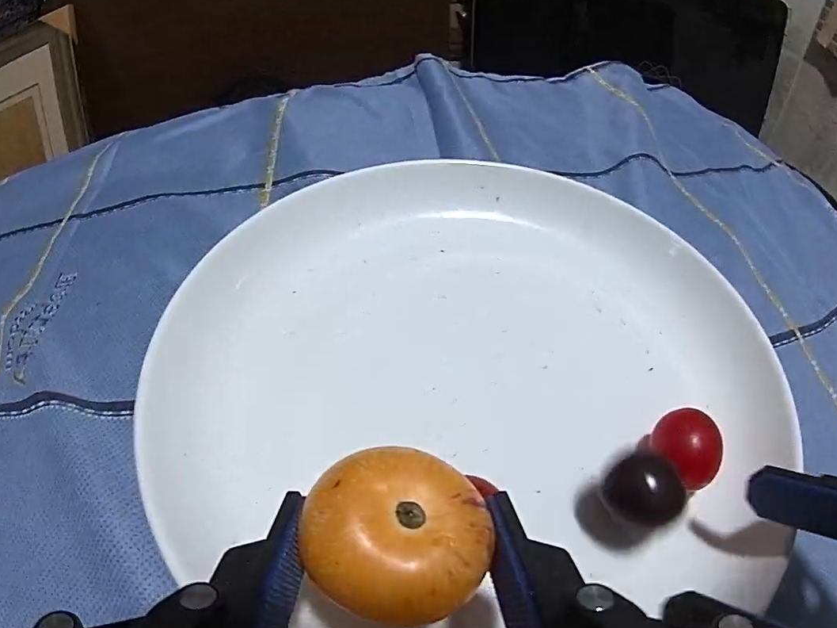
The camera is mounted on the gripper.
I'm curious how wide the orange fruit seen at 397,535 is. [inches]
1.6

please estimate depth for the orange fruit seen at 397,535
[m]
0.096

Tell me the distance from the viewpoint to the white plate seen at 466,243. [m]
0.235

